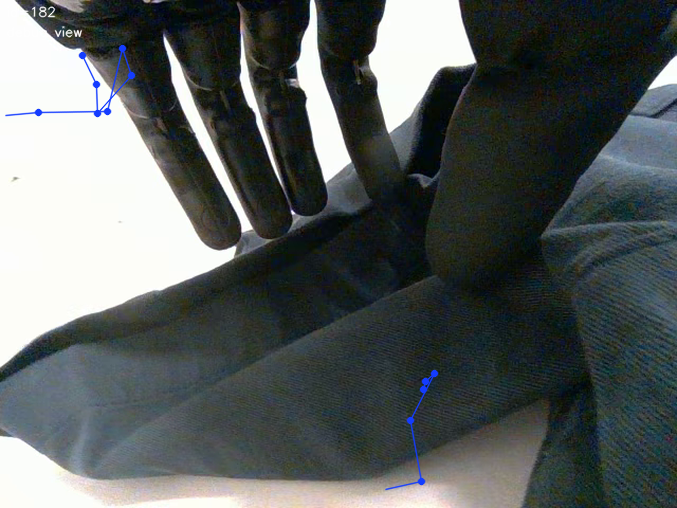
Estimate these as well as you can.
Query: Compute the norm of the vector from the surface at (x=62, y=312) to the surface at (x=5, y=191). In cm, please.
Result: Around 14.9 centimetres
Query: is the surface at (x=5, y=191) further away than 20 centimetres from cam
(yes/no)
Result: Yes
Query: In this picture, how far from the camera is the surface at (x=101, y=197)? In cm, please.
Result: Around 52.7 centimetres
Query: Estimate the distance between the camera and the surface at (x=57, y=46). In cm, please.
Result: Around 50.4 centimetres
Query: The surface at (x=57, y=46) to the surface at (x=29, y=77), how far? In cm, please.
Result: Around 5.8 centimetres
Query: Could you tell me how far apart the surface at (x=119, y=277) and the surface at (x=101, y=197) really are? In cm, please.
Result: Around 10.5 centimetres
